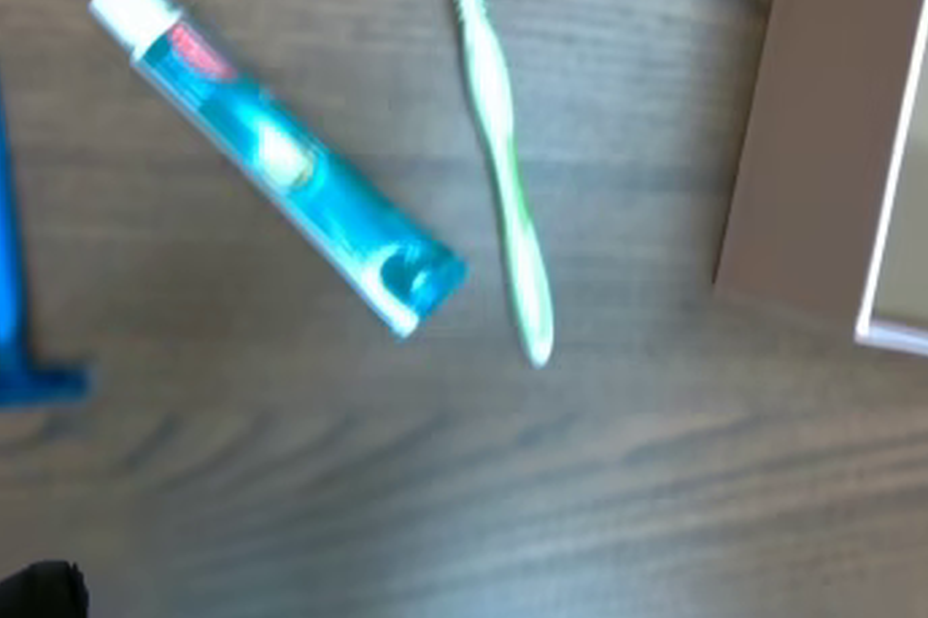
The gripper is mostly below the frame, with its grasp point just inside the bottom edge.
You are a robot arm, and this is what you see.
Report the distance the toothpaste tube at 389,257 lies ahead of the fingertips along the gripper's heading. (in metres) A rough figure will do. around 0.20 metres
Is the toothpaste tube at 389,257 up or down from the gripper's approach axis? down
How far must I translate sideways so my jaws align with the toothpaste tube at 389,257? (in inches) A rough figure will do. 2 inches to the left
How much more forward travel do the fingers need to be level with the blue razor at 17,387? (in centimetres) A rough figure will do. around 17 centimetres
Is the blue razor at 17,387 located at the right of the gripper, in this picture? no
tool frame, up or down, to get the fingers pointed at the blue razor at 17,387 down
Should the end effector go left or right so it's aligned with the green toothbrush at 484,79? left
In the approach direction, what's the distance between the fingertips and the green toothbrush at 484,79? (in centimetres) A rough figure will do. around 23 centimetres
